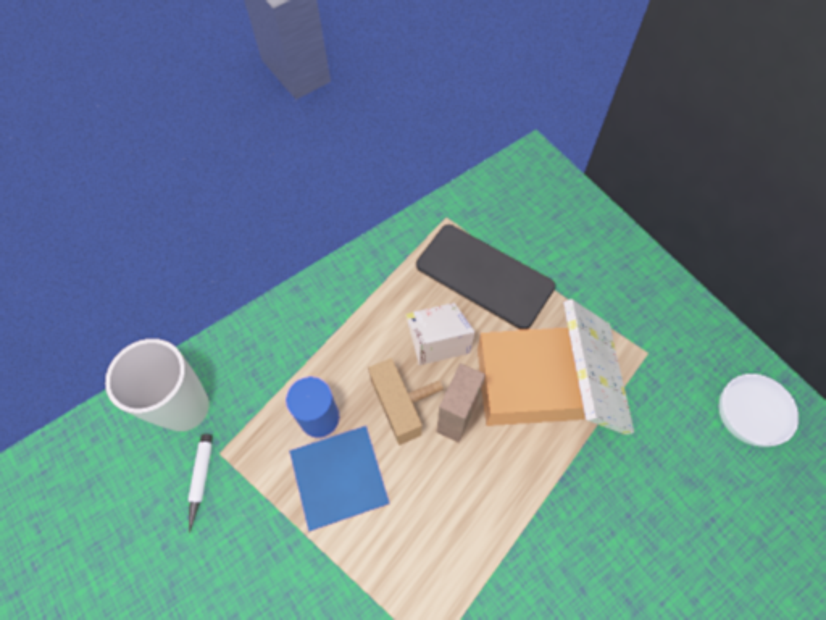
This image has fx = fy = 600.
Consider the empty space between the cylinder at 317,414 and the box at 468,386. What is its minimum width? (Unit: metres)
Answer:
0.099
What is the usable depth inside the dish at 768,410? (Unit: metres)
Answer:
0.015
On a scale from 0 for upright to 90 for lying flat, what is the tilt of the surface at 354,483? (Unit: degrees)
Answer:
90
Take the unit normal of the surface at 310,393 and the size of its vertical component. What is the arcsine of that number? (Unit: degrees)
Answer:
90
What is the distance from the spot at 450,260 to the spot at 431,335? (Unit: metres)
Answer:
0.118
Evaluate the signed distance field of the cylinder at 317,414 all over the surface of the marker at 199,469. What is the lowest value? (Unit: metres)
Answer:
0.085
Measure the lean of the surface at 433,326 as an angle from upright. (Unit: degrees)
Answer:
47
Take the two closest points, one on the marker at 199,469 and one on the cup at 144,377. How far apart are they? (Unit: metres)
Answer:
0.013
